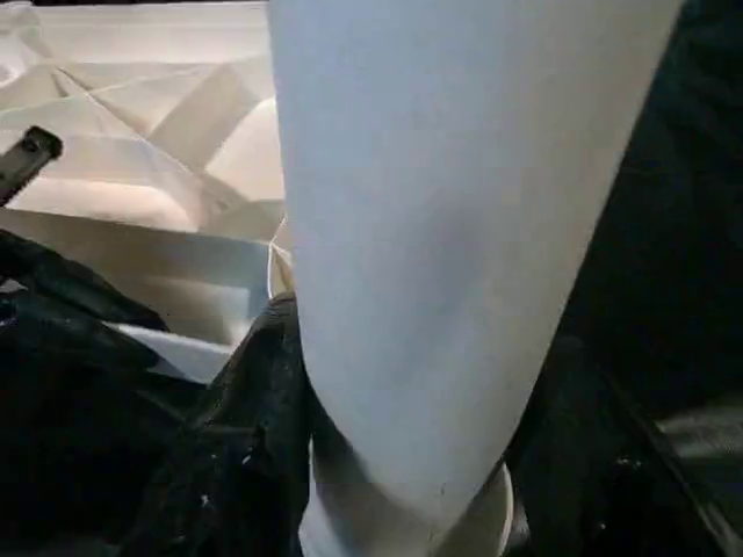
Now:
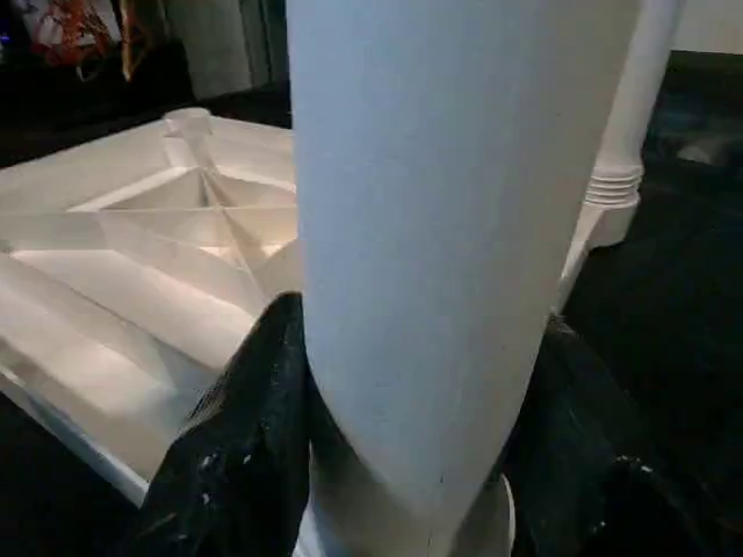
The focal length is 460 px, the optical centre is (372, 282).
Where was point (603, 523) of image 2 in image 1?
on the gripper
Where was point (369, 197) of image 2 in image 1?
out of view
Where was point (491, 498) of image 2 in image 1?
on the gripper
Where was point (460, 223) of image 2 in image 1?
out of view
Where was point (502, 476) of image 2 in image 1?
on the gripper
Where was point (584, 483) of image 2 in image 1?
on the gripper
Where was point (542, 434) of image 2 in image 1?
on the gripper
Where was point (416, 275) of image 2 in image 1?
out of view
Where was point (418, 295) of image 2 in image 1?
out of view
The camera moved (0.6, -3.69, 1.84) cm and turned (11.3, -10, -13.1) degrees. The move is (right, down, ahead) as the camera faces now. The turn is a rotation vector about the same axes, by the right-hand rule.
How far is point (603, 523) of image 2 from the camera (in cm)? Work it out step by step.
Match in image 1: it moves with the camera, so can't triangulate
Depth by eye ≈ 5.4 cm
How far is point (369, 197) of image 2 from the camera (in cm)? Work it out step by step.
Match in image 1: out of view, so can't triangulate
Depth by eye ≈ 5.1 cm
